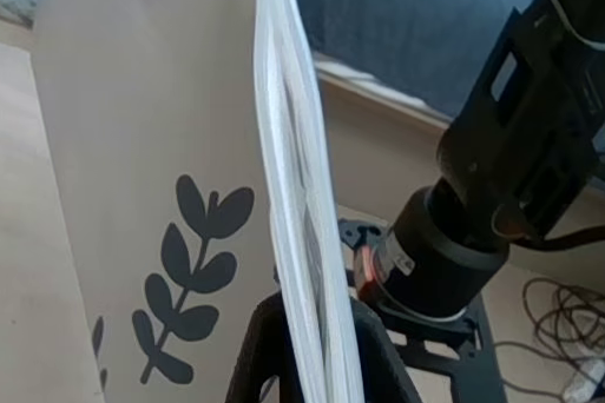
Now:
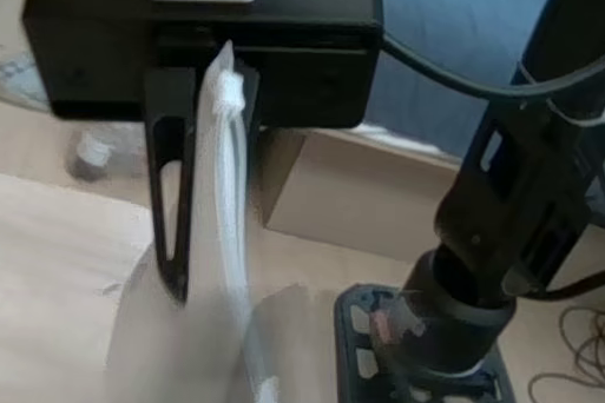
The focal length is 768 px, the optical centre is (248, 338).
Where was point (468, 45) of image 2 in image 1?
out of view
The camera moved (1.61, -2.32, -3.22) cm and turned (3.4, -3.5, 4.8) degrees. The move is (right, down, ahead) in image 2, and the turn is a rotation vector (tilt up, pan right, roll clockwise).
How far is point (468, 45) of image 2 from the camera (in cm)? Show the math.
In image 1: out of view, so can't triangulate
Depth by eye ~ 135.8 cm
